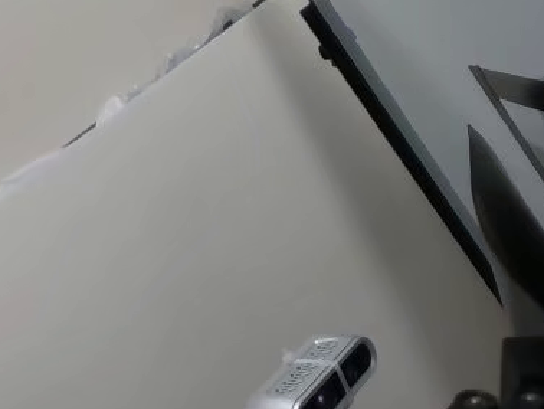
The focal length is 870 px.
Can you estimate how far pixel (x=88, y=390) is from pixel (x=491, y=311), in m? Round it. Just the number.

0.50

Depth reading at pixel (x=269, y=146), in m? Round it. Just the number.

1.03

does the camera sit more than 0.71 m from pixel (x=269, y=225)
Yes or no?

Yes

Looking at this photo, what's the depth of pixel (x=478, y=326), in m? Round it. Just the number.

1.03

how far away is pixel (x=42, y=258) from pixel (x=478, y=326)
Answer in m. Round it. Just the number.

0.53

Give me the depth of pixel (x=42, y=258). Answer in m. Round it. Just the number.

1.07

